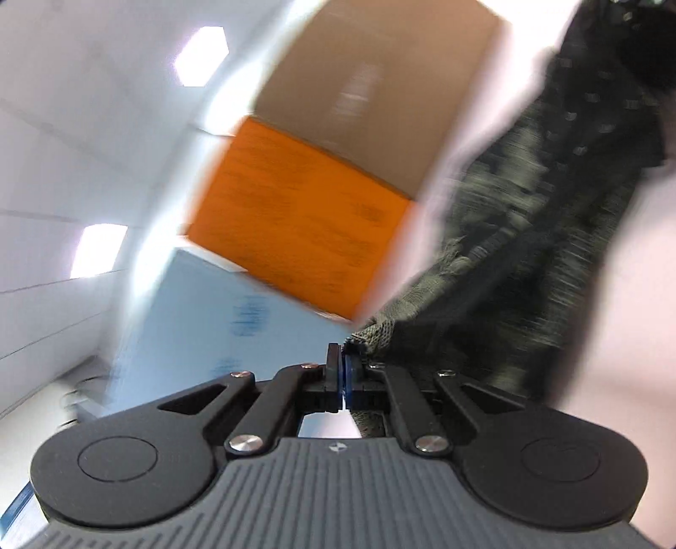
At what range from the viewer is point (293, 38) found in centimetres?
33.7

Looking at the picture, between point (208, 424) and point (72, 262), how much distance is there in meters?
3.448

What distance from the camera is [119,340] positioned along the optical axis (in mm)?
3355

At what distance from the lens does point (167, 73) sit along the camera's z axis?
2238 mm

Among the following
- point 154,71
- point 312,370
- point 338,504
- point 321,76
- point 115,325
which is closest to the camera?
point 338,504

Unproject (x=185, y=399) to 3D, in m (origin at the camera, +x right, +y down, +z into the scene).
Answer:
(-0.044, 0.033, 0.078)

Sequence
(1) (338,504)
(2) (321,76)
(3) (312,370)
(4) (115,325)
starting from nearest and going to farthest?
(1) (338,504)
(3) (312,370)
(2) (321,76)
(4) (115,325)

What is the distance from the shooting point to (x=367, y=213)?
0.426 meters

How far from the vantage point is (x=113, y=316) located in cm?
335.3

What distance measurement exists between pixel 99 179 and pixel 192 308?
2.965m

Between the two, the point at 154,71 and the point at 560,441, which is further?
the point at 154,71

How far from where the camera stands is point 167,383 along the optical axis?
0.336 metres

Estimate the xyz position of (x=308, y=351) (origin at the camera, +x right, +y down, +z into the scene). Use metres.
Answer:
(-0.040, 0.086, 0.386)

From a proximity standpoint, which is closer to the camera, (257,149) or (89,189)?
(257,149)

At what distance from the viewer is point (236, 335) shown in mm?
368

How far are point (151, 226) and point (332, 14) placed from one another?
3.884m

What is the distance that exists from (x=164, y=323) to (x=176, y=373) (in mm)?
64

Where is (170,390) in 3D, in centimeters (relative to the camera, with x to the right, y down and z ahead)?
(-21.2, 13.4, 33.6)

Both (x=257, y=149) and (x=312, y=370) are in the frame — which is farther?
(x=257, y=149)

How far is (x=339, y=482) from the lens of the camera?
0.050 m

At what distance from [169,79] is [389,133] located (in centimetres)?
323.4

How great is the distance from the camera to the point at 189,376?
1.133 feet

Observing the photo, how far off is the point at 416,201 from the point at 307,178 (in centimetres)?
15.6
